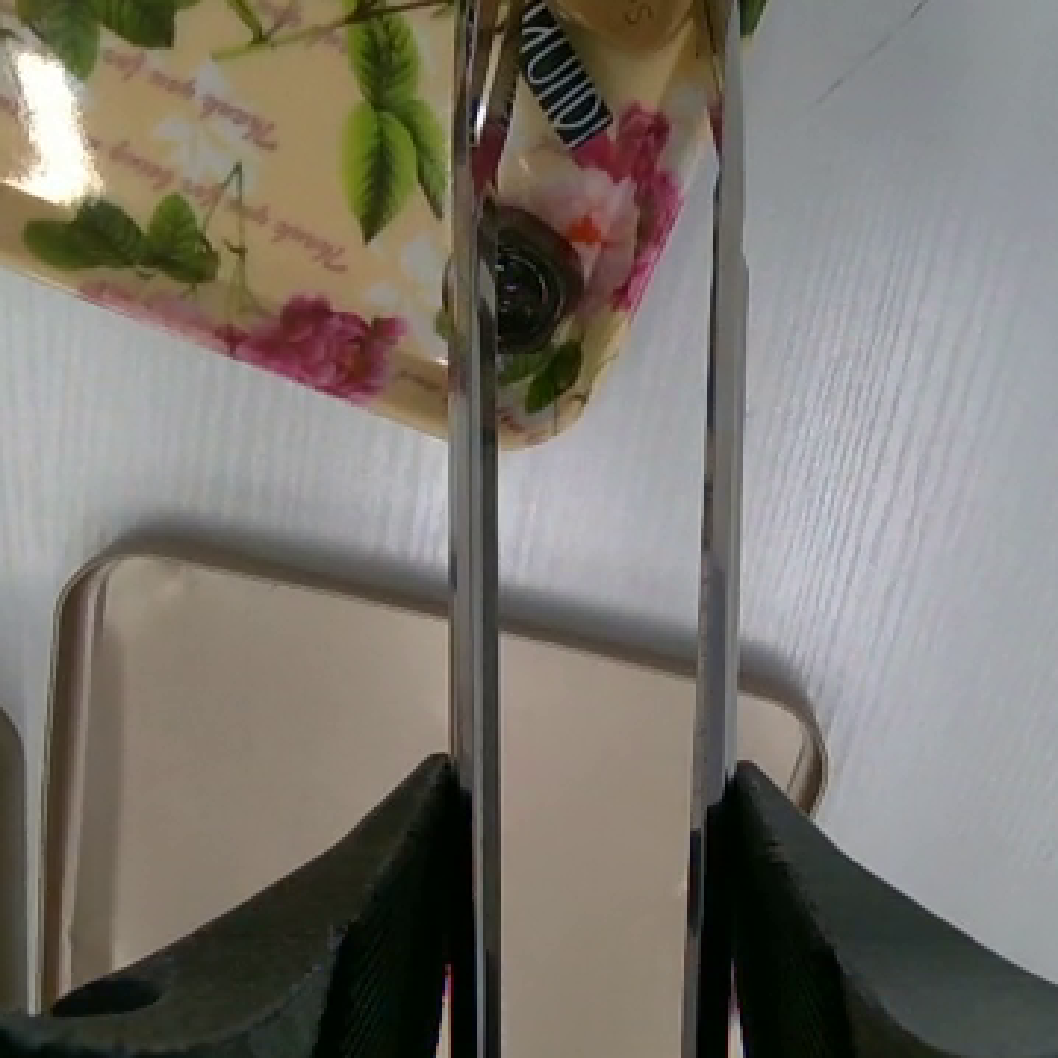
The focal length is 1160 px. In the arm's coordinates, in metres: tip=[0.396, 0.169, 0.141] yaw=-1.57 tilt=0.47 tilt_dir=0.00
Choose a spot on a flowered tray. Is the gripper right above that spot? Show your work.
Flowered tray: pixel (184, 128)
Going straight down, the gripper lands at: (601, 507)
Error right in the image ≈ -0.082 m
Error up in the image ≈ 0.079 m
Image right, in the arm's axes = (cos(yaw), sin(yaw)) = (cos(-1.57), sin(-1.57)) = (0.001, -1.000)
Image up, in the arm's axes = (-sin(yaw), cos(yaw)) = (1.000, 0.001)
Move = error right * image right + error up * image up = -0.082 * (0.001, -1.000) + 0.079 * (1.000, 0.001) = (0.079, 0.082) m
Goal = tip + move = (0.396, 0.169) + (0.079, 0.082) = (0.475, 0.251) m
Length of the move = sqrt(0.079^2 + 0.082^2) = 0.114 m
Lined up (within 0.02 m)? 0.114 >= 0.02, so no
